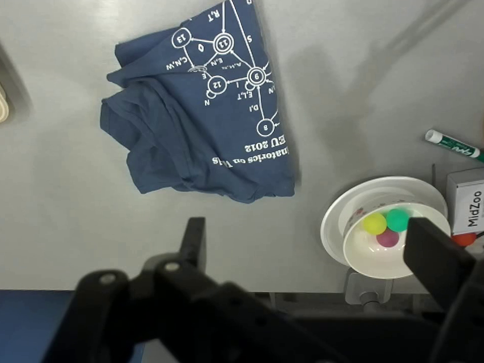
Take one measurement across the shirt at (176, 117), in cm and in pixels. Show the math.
True size ≈ 27.9 cm
Opposite edges: (108, 134), (277, 93)
Size in pixels = √((277 − 108)² + (134 − 93)²) = 174 px
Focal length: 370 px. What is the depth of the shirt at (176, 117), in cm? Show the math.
Depth = focal length × true size ÷ size in pixels = 370 × 27.9 ÷ 174 = 59.3 cm
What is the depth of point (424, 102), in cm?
57.2
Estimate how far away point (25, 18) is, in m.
0.526
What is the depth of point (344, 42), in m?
0.526
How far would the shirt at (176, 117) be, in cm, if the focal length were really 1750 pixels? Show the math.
Depth = focal length × true size ÷ size in pixels = 1750 × 27.9 ÷ 174 = 280.6 cm
